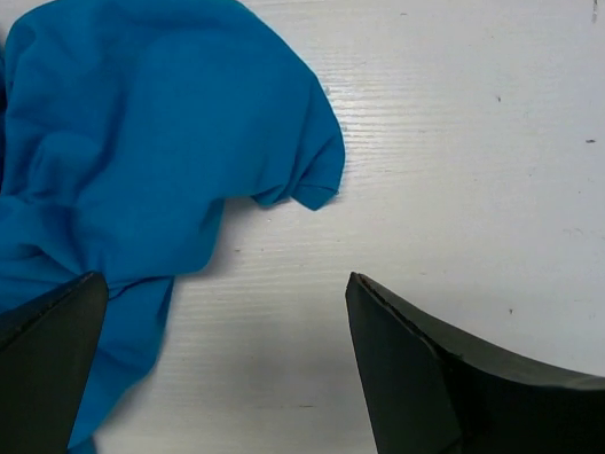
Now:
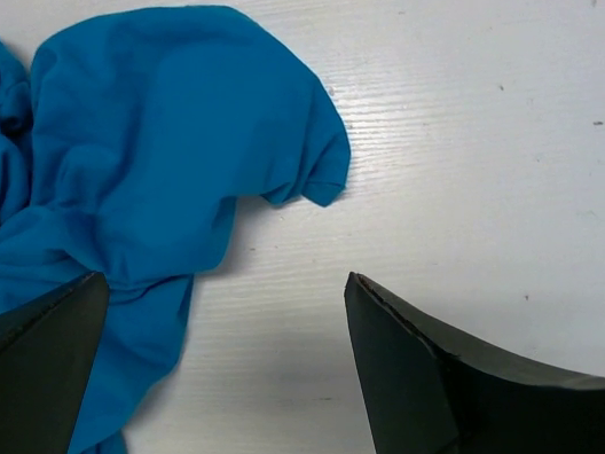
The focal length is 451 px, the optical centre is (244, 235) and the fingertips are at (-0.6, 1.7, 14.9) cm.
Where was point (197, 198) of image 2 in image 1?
[184, 196]
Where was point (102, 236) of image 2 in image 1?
[79, 231]
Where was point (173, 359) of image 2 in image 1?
[150, 362]
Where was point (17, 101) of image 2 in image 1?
out of view
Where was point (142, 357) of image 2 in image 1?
[117, 359]
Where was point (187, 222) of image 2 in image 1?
[172, 222]
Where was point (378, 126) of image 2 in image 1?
[374, 130]
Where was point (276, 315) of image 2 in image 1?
[260, 319]
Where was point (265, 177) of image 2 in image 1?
[256, 178]
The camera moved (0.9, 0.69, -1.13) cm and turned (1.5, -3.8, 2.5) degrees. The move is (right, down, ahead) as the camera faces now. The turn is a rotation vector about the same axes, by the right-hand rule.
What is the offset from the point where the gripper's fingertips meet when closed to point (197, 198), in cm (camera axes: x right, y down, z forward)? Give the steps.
Same point in image 1: (184, 196)
Lens distortion: small
Without the rotation = (184, 196) rotated by (-1.5, 3.8, -2.5) degrees = (213, 210)
Shift in x = 213 - 197 = 16 px
Pixels from centre = 213 - 244 = -31 px
Depth = (focal length * move right - pixels from centre * move ahead) / shift = (451 * 0.9 - (-31) * (-1.13)) / 16 = (405.9 - 35.03) / 16 = 370.87 / 16 = 23.2 cm
Right of the camera = (x - centre x) * depth / focal length = (197 - 244) * 23.2 / 451 = -2.4 cm
Down from the camera = (y - centre y) * depth / focal length = (198 - 235) * 23.2 / 451 = -1.9 cm
From the fingertips = (right, down, depth) - fingertips = (-2.4, -1.9, 23.2) - (-0.6, 1.7, 14.9) = (-1.8, -3.6, 8.3) cm
Is that point where the fingertips would close? no
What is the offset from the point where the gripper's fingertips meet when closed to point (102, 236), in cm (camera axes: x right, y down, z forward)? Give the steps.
Same point in image 1: (79, 231)
Lens distortion: small
Without the rotation = (79, 231) rotated by (-1.5, 3.8, -2.5) degrees = (112, 249)
Shift in y = 249 - 236 = 13 px
Pixels from centre = 249 - 235 = 14 px
Depth = (focal length * move down - pixels from centre * move ahead) / shift = (451 * 0.69 - 14 * (-1.13)) / 13 = (311.19 - (-15.82)) / 13 = 327.01 / 13 = 25.2 cm
Right of the camera = (x - centre x) * depth / focal length = (102 - 244) * 25.2 / 451 = -7.9 cm
Down from the camera = (y - centre y) * depth / focal length = (236 - 235) * 25.2 / 451 = 0.1 cm
From the fingertips = (right, down, depth) - fingertips = (-7.9, 0.1, 25.2) - (-0.6, 1.7, 14.9) = (-7.3, -1.6, 10.3) cm
Is that point where the fingertips would close? no
